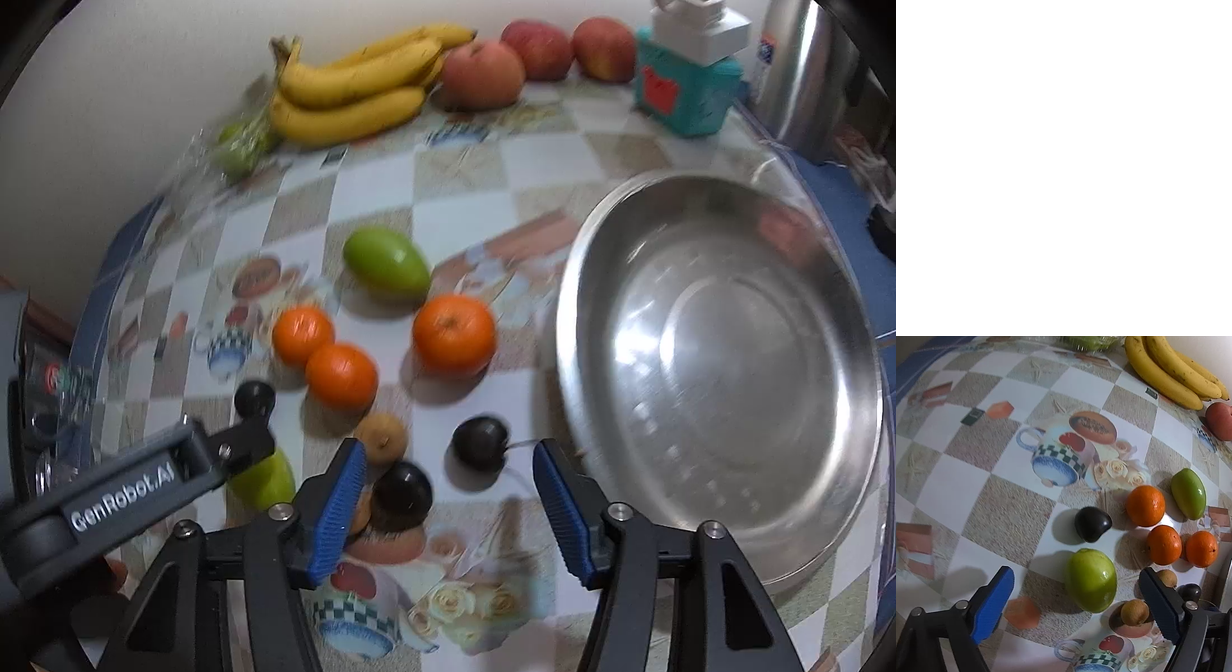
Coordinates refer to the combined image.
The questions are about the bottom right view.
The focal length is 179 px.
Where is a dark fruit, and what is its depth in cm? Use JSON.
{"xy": [1092, 523], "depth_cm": 13.3}
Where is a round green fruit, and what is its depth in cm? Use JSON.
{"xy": [1091, 580], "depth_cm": 11.2}
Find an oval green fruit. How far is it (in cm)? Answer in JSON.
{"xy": [1188, 494], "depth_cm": 14.8}
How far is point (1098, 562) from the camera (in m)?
0.12
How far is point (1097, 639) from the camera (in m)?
0.14
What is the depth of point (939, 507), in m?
0.13
